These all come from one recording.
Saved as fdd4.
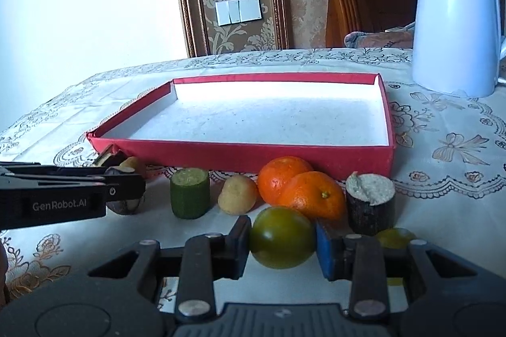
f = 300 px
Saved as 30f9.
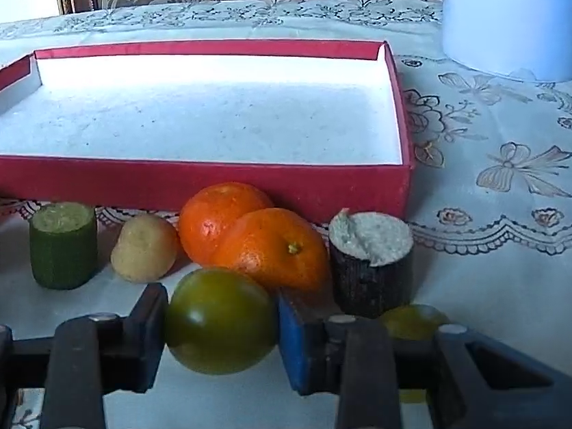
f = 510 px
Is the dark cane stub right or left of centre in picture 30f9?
right
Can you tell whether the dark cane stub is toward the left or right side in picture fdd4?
right
